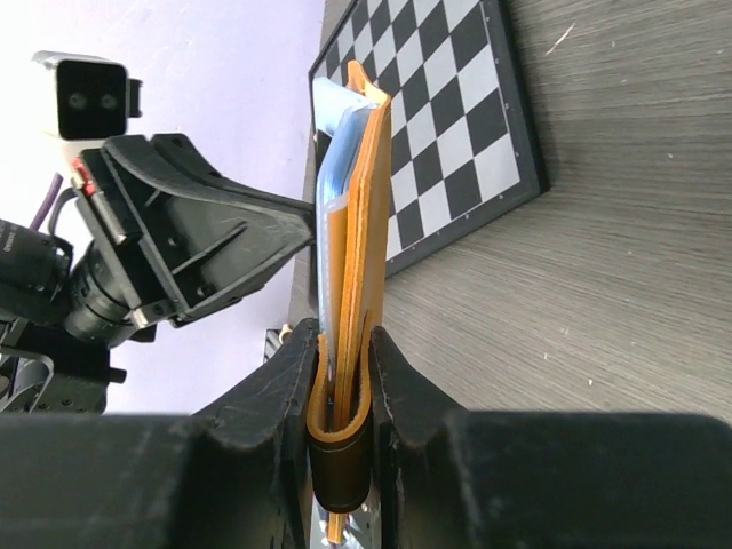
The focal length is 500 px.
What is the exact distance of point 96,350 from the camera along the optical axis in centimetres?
32.5

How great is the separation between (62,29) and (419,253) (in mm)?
531

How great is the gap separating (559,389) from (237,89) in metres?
0.597

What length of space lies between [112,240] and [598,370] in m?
0.275

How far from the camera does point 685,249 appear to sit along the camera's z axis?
247 millimetres

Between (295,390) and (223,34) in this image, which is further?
(223,34)

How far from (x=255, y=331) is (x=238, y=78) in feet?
1.297

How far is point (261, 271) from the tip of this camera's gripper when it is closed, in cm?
9.7

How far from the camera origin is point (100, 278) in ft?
0.895

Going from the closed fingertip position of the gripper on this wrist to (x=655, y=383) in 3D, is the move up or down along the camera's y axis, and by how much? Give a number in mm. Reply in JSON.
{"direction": "down", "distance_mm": 39}

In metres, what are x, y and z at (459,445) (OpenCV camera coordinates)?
(0.006, 0.012, 0.034)

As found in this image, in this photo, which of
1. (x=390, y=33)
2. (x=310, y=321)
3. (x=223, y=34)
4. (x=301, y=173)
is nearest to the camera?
(x=310, y=321)

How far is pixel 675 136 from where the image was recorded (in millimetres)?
253

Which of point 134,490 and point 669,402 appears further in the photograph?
point 669,402

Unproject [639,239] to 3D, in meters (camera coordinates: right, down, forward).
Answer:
(0.147, -0.019, 0.268)

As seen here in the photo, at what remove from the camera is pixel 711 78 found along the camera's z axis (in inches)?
9.42

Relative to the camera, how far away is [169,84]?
0.659 metres

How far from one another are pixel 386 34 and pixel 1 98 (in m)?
0.471

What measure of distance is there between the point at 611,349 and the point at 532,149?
0.129m

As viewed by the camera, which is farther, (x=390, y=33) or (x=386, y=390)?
(x=390, y=33)

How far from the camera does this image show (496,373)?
0.358 metres

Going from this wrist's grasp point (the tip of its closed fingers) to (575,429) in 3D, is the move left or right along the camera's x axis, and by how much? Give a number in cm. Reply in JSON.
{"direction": "right", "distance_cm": 2.1}

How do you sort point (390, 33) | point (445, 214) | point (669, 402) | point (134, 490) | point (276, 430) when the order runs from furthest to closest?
point (390, 33) > point (445, 214) > point (669, 402) > point (276, 430) > point (134, 490)

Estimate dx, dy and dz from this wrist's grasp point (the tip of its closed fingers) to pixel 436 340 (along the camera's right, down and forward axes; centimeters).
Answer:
(6.6, 3.9, 27.3)

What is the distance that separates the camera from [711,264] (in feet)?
0.777

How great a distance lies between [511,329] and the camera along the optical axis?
347 mm

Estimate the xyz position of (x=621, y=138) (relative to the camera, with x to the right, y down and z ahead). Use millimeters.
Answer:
(143, -76, 279)
